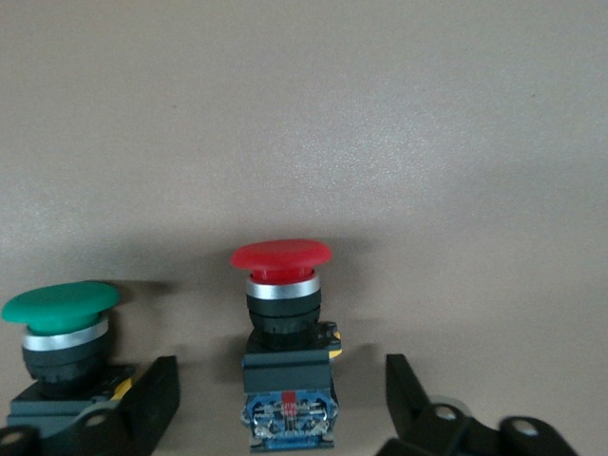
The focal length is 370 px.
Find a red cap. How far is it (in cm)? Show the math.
Position in the image: (283, 261)
Edges: (231, 262), (324, 262)
Span in the image = 324 − 231 = 93 px
True span ≈ 3.6 cm
Distance = focal length × true span / span in the image = 370 × 3.6 / 93 = 14.3 cm
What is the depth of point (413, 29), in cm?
15.6
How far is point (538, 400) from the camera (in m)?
0.167
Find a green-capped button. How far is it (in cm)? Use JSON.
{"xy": [66, 308], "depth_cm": 13.7}
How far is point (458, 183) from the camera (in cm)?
16.1
